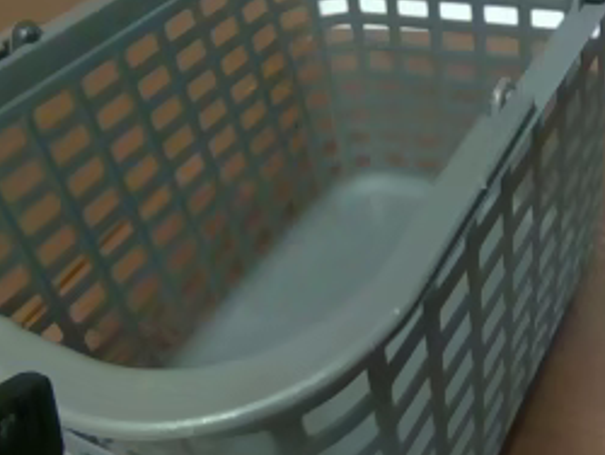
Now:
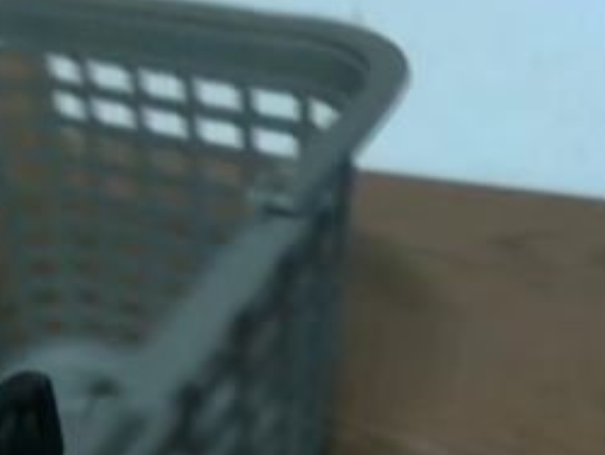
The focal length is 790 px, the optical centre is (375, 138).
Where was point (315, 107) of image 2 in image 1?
out of view
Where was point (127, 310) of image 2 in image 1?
[420, 143]
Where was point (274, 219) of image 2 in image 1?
[588, 5]
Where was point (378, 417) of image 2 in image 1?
out of view
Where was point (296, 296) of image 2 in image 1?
[591, 82]
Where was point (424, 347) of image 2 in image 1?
out of view
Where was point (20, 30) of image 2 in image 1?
out of view
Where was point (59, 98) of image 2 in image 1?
out of view
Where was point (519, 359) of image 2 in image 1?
out of view
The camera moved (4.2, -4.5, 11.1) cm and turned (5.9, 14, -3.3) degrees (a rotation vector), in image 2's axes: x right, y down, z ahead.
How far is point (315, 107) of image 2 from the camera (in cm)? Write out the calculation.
Match in image 1: out of view, so can't triangulate
Depth by eye: about 41.3 cm
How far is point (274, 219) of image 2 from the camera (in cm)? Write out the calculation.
Match in image 1: (588, 5)
Lens distortion: small
With the camera's turn undone = (588, 5) rotated by (-5.9, -14, 3.3) degrees = (393, 97)
Parallax in y = 97 - 219 = -122 px
Pixels from centre = 97 - 138 = -41 px
Depth = (focal length * move down - pixels from centre * move ahead) / parallax = (790 * (-4.5) - (-41) * 11.1) / (-122) = (-3555 - (-455.1)) / (-122) = -3099.9 / (-122) = 25.4 cm
